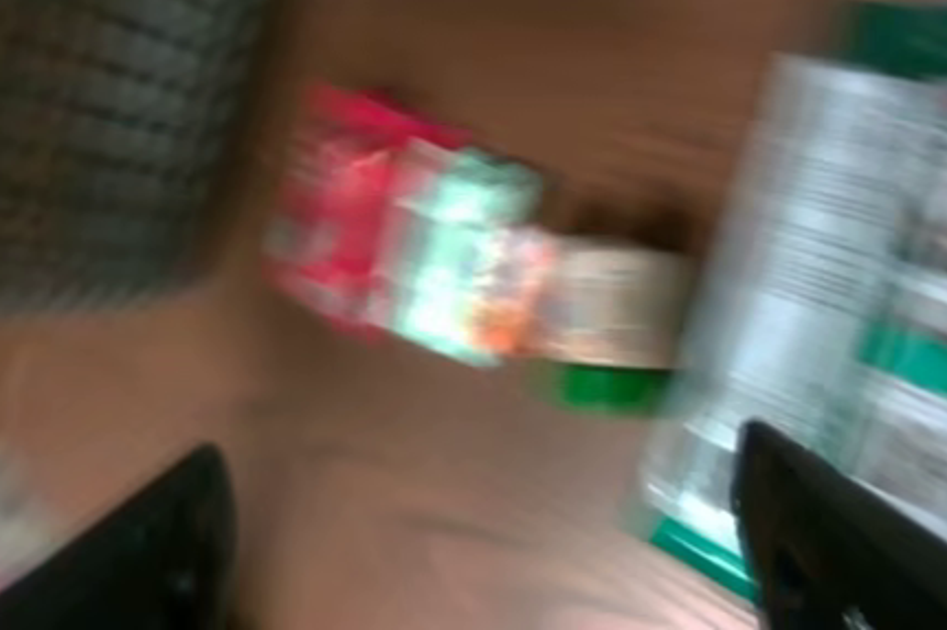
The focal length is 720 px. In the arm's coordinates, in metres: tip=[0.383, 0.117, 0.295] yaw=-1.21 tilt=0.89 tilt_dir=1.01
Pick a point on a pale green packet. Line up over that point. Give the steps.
Pale green packet: pixel (480, 200)
Going straight down, the gripper lands at: (856, 430)
Gap right in the picture ≈ -0.197 m
Gap up in the picture ≈ 0.138 m
Picture right, in the arm's axes = (cos(yaw), sin(yaw)) = (cos(-1.21), sin(-1.21)) = (0.353, -0.936)
Picture up, in the arm's axes = (-sin(yaw), cos(yaw)) = (0.936, 0.353)
Move = gap right × picture right + gap up × picture up = -0.197 × (0.353, -0.936) + 0.138 × (0.936, 0.353) = (0.060, 0.233) m
New position = tip + move = (0.383, 0.117) + (0.060, 0.233) = (0.443, 0.350) m
Length of the move = √(0.060² + 0.233²) = 0.241 m
Lined up to begin with (within 0.02 m)? 0.241 ≥ 0.02, so no
